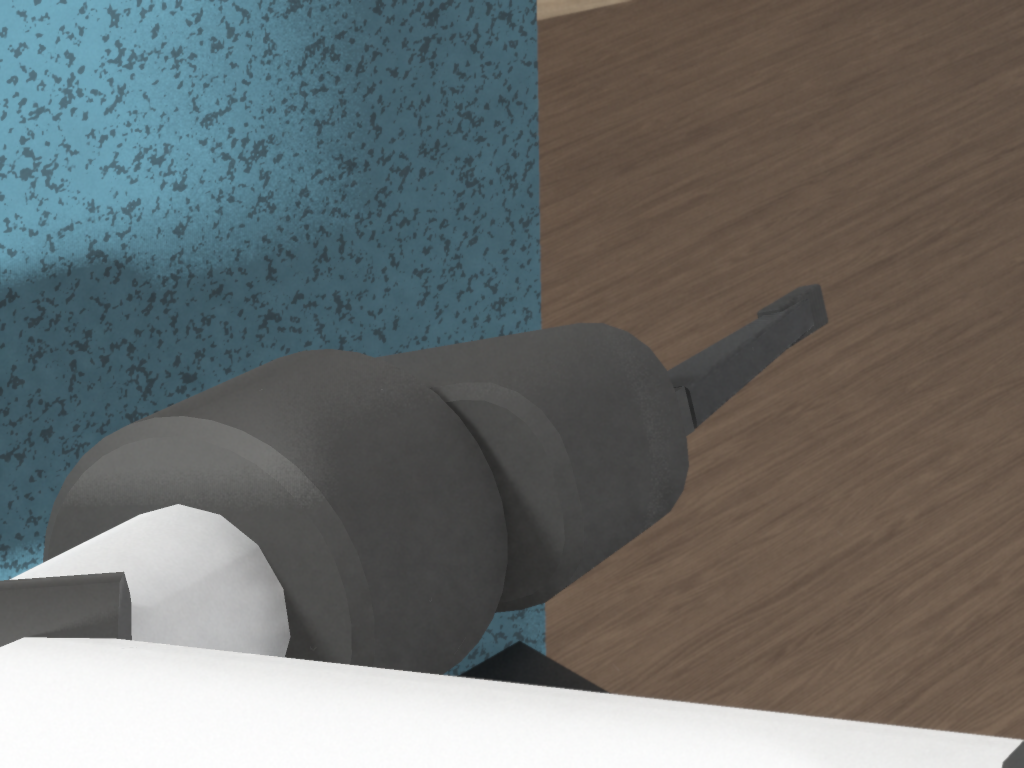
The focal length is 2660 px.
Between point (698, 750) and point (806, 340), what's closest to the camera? point (698, 750)
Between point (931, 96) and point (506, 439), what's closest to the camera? point (506, 439)
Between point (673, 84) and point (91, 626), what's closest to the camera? point (91, 626)
